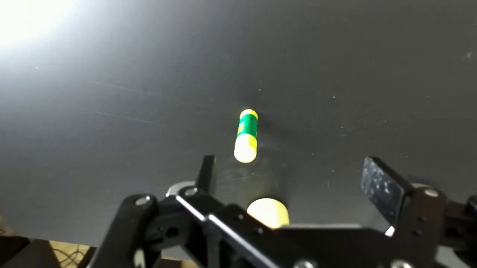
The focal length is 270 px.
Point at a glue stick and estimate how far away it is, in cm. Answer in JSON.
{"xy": [246, 142], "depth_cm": 38.2}
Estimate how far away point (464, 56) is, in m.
0.396
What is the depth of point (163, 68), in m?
0.439
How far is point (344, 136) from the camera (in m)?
0.479
